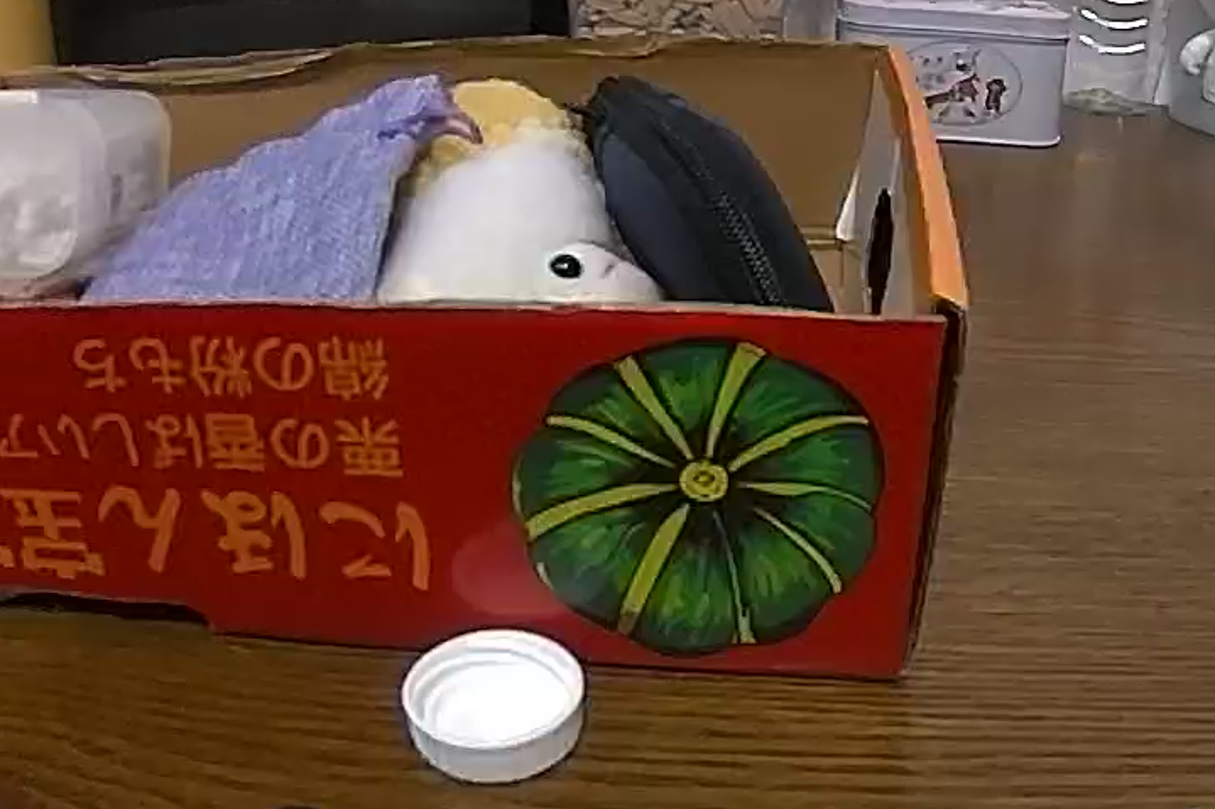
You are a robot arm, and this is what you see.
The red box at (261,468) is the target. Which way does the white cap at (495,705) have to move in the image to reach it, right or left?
left
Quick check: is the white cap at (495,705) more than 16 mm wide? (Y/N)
Y
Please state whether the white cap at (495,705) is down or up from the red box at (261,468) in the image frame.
down
